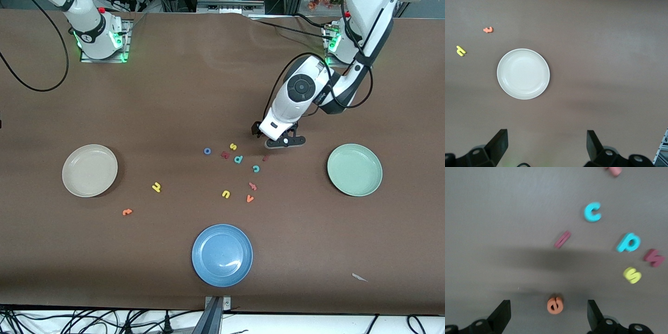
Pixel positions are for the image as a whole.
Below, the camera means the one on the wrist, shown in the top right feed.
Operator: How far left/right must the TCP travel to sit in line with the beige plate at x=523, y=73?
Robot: 119 millimeters to the left
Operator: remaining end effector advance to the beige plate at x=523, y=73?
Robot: 377 millimeters
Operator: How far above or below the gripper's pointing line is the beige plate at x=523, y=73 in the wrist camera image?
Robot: 57 millimeters up
